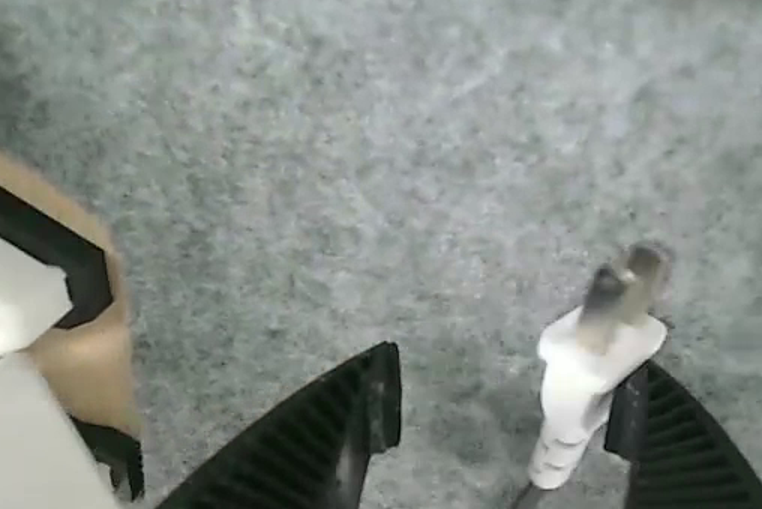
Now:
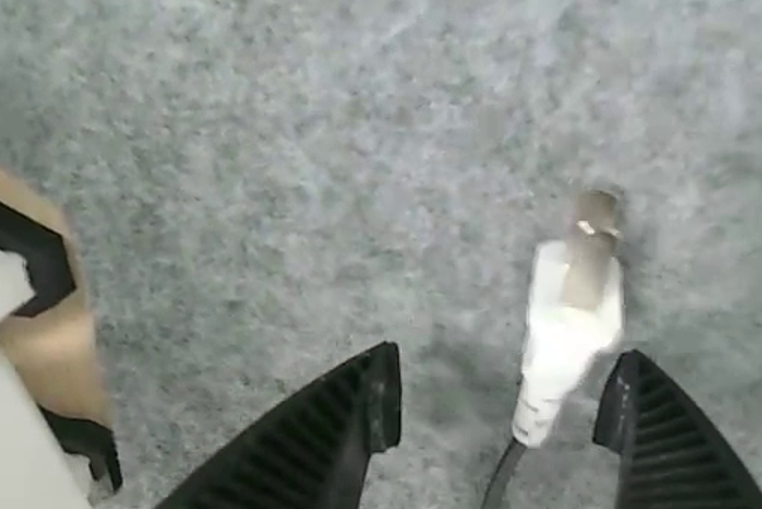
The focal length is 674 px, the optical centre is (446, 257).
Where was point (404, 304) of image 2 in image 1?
[447, 345]
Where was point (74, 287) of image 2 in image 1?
[111, 301]
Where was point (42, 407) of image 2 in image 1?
[71, 415]
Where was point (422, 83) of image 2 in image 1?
[488, 138]
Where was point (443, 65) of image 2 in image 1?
[511, 122]
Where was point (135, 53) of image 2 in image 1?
[199, 84]
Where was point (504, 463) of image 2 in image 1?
[523, 500]
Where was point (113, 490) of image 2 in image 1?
[131, 499]
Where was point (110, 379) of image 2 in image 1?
[143, 394]
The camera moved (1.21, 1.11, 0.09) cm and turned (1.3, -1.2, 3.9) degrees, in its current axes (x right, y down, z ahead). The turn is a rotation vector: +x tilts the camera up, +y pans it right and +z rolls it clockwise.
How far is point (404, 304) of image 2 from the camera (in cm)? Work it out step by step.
Match in image 1: (447, 345)
Lens distortion: small
With the camera's turn undone = (447, 345) rotated by (-1.3, 1.2, -3.9) degrees = (468, 360)
Parallax in x = 468 - 404 = 64 px
Pixels from centre = 468 - 446 = 22 px
Depth = (focal length * move right - pixels from centre * move ahead) / parallax = (674 * 1.21 - 22 * 0.09) / 64 = (815.54 - 1.98) / 64 = 813.56 / 64 = 12.7 cm
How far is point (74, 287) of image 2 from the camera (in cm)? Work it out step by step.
Match in image 1: (111, 301)
Lens distortion: small
With the camera's turn undone = (111, 301) rotated by (-1.3, 1.2, -3.9) degrees = (132, 338)
Parallax in x = 132 - 74 = 58 px
Pixels from centre = 132 - 446 = -314 px
Depth = (focal length * move right - pixels from centre * move ahead) / parallax = (674 * 1.21 - (-314) * 0.09) / 58 = (815.54 - (-28.26)) / 58 = 843.8 / 58 = 14.5 cm
